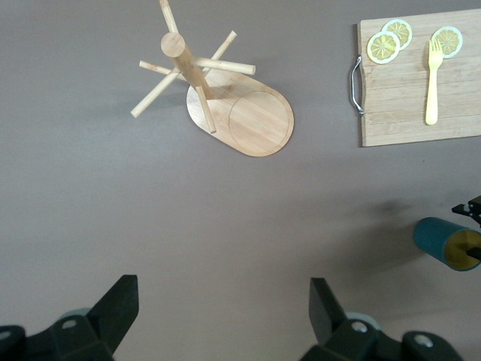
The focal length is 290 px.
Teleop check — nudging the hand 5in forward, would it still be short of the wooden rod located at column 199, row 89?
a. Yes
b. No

a

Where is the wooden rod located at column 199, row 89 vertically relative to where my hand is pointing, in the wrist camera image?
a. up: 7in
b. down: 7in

a

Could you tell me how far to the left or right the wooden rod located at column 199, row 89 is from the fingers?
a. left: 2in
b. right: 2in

a

